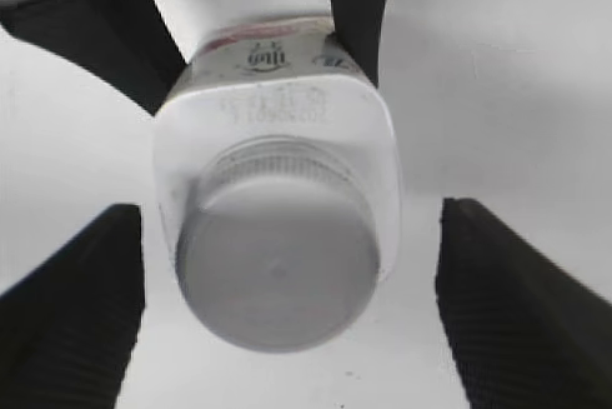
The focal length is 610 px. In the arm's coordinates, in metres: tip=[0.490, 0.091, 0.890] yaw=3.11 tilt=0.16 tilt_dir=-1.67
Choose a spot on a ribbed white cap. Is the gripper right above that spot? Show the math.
Ribbed white cap: pixel (275, 274)
Going straight down, the gripper lands at: (294, 248)
Offset right in the image ≈ -0.004 m
Offset up in the image ≈ -0.001 m
Image right, in the arm's axes = (cos(yaw), sin(yaw)) = (cos(3.11), sin(3.11)) = (-1.000, 0.032)
Image up, in the arm's axes = (-sin(yaw), cos(yaw)) = (-0.032, -1.000)
Move = offset right * image right + offset up * image up = -0.004 * (-1.000, 0.032) + (-0.001) * (-0.032, -1.000) = (0.004, 0.001) m
Target = tip + move = (0.490, 0.091) + (0.004, 0.001) = (0.494, 0.092) m
Distance to move = sqrt(0.004^2 + 0.001^2) = 0.004 m
Lined up (within 0.02 m)? 0.004 < 0.02, so yes
